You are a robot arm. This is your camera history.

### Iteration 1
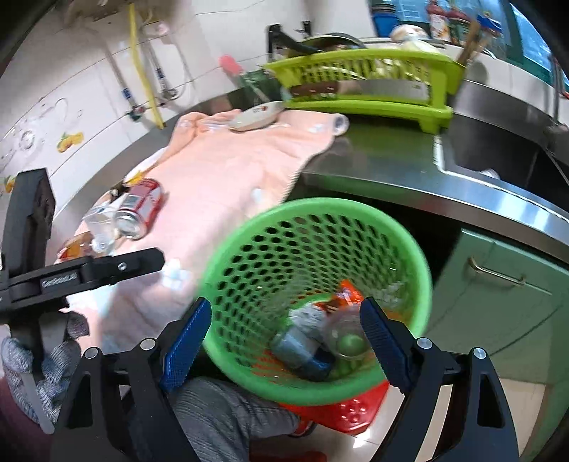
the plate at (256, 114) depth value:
594 millimeters
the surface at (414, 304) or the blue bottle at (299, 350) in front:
the surface at (414, 304)

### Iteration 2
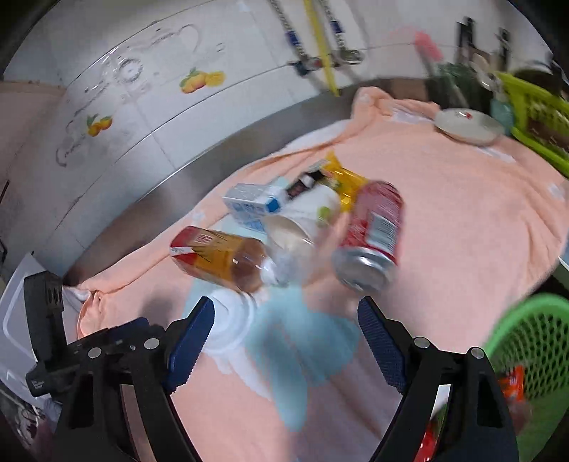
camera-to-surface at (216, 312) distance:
237 millimeters
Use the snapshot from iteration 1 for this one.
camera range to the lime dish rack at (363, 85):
326 millimeters

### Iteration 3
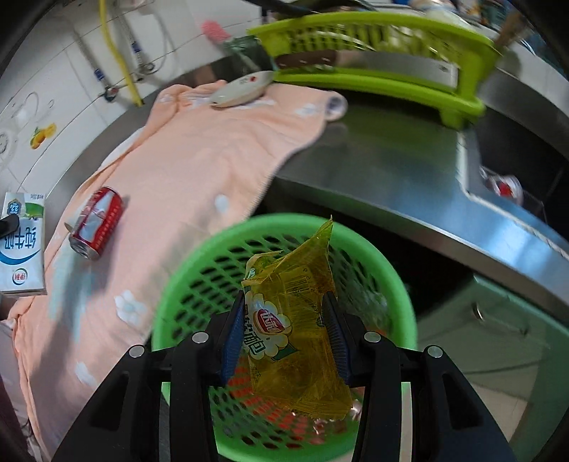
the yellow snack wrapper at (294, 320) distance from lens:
120 millimeters
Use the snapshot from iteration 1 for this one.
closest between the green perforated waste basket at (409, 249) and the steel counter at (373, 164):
the green perforated waste basket
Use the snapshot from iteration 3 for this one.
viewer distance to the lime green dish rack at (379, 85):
242 millimeters
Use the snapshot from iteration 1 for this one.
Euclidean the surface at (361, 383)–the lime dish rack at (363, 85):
467 millimeters
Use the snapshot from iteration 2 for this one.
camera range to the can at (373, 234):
172 millimeters
